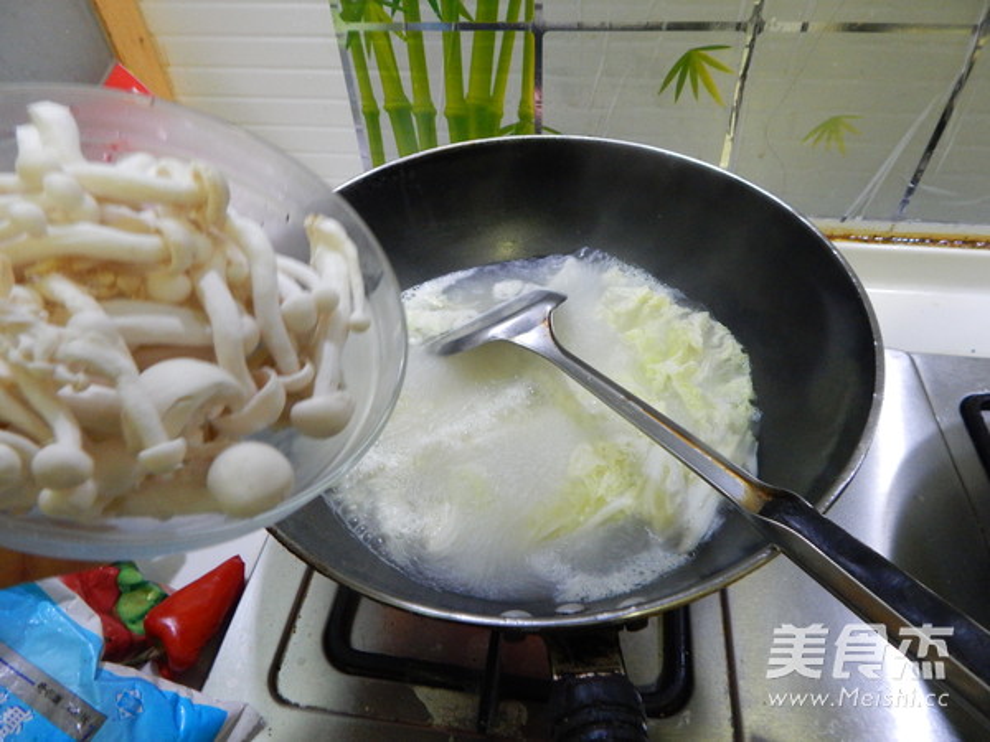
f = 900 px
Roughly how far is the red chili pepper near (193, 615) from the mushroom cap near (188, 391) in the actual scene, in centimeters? approx 22.1 cm
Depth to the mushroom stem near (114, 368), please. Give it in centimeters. 25.9 cm.
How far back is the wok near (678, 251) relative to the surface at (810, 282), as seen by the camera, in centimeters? by 7.3 cm
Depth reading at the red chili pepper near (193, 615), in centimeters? 44.4 cm from the camera.
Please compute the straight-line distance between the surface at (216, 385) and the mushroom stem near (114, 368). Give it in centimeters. Estimated: 2.9 cm.
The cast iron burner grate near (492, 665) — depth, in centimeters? I'd say 41.1 cm.
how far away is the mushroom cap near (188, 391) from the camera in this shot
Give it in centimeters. I'd say 26.4 cm.
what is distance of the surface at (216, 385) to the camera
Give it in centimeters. 26.8 cm, roughly.
